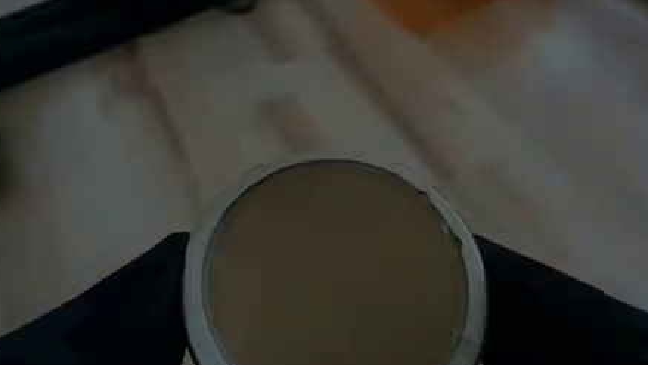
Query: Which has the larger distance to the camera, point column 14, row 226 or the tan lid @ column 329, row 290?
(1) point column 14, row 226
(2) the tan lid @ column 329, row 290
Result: (1)
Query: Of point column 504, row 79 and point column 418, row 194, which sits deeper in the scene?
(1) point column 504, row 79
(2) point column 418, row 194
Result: (1)
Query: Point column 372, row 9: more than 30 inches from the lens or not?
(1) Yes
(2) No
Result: (2)
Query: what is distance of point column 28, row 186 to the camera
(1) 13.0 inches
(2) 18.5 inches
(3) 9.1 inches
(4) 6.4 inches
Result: (1)
